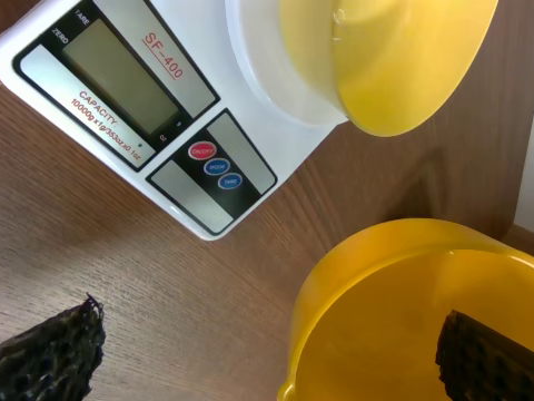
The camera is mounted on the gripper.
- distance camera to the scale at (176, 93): 6.6 in.
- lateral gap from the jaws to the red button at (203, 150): Left by 1.5 in.
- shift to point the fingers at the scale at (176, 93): Left by 1.8 in and up by 1.7 in.
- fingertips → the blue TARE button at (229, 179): 5.1 in.
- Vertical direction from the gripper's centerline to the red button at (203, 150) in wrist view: Up.
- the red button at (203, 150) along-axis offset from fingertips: 4.5 in.
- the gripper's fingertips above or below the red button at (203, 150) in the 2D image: Below.
